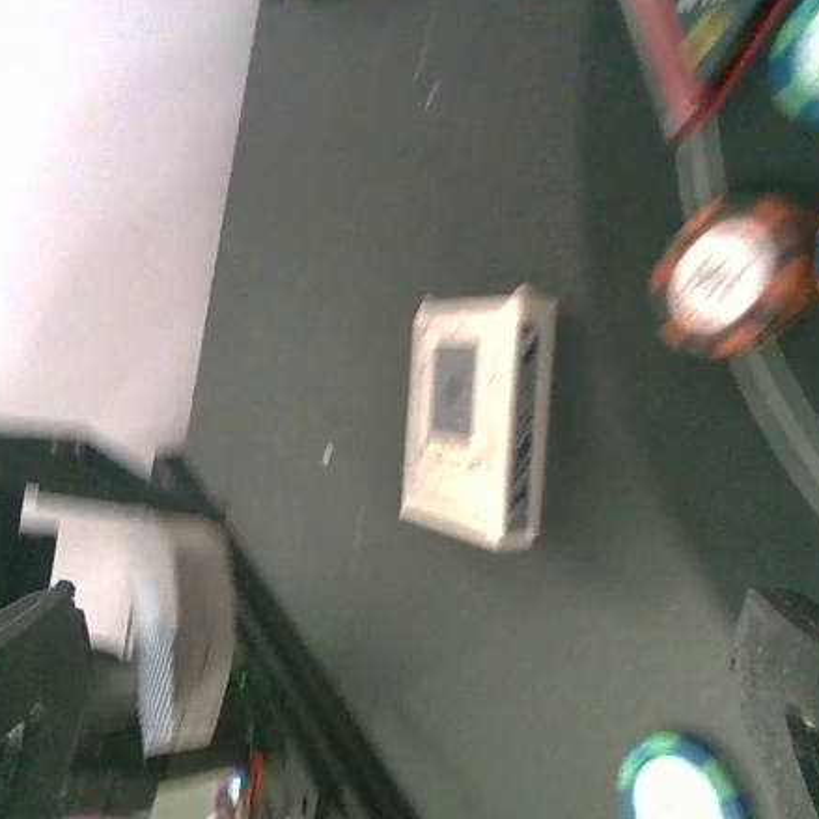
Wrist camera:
- The white box at <476, 413> sideways from the fingers: how far (mm)?
- right: 27 mm
- Is the white box at <476, 413> beyond where the jaws end up after a 400 mm advance along their pointing direction?
- no
